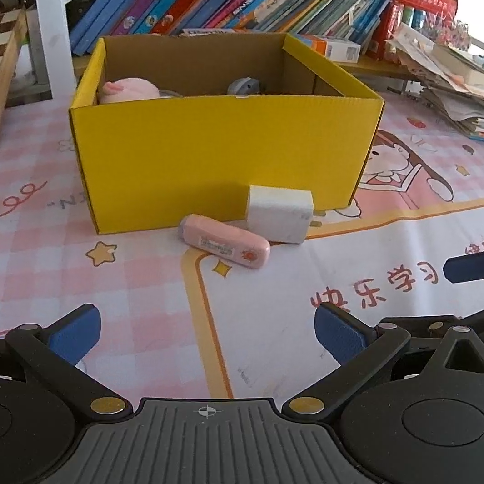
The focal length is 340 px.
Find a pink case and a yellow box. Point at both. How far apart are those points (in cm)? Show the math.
Pink case: pixel (225, 241), depth ~ 25.4 cm
Yellow box: pixel (222, 154), depth ~ 24.3 cm
Gap in the image plane ~ 6.4 cm
Depth gap = 25.4 - 24.3 = 1.1 cm
Distance = sqrt(gap in the image plane**2 + depth gap**2) = sqrt(6.4**2 + 1.1**2) = 6.5 cm
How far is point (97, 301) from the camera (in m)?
0.234
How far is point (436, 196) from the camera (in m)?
0.344
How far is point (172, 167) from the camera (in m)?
0.244
